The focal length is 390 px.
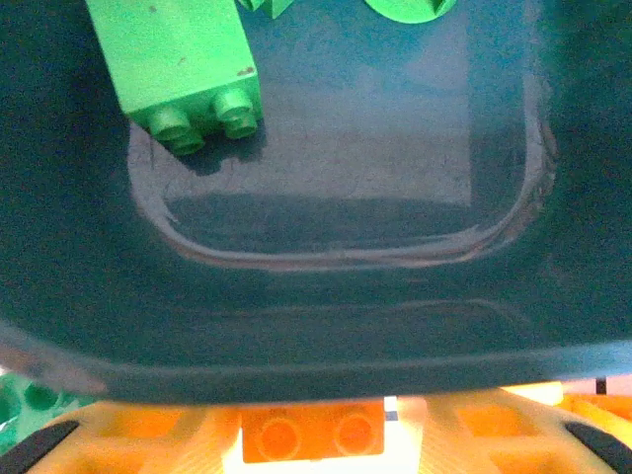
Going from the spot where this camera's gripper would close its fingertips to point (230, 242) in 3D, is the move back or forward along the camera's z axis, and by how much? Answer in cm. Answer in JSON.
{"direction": "forward", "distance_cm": 2.4}

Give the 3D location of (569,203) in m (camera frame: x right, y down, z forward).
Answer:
(0.076, -0.011, 0.115)

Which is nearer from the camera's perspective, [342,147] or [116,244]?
[116,244]

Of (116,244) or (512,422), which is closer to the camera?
(512,422)

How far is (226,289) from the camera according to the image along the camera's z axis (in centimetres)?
11.1

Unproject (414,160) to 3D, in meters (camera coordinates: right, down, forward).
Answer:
(0.032, -0.025, 0.124)

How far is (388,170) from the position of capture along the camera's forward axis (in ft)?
0.405

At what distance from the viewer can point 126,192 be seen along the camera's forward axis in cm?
11.2

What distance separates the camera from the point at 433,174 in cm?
12.5

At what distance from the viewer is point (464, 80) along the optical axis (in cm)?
12.7

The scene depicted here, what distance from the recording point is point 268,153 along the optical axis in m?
0.120

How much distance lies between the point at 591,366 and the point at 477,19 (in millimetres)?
115

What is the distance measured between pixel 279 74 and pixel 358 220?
0.052 m

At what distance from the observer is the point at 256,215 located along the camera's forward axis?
0.119 m

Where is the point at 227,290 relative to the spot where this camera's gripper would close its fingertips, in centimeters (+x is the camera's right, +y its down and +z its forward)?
(-2.6, -1.9, 1.8)

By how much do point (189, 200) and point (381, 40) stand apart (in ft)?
0.261

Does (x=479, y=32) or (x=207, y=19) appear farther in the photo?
(x=479, y=32)

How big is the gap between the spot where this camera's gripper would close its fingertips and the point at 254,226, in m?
0.049

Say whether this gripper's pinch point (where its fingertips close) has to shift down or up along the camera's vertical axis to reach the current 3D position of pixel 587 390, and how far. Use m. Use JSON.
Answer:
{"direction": "down", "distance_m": 0.018}

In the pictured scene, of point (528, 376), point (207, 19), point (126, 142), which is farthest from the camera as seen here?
point (126, 142)

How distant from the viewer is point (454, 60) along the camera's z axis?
12.7 cm

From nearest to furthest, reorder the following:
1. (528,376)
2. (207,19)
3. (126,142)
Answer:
1. (528,376)
2. (207,19)
3. (126,142)

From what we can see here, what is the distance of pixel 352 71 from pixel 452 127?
3.7 cm

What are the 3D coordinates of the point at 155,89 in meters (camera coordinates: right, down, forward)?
(-0.036, -0.034, 0.087)

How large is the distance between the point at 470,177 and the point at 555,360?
7.7cm

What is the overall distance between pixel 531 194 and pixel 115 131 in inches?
5.09

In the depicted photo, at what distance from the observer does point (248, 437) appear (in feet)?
0.265
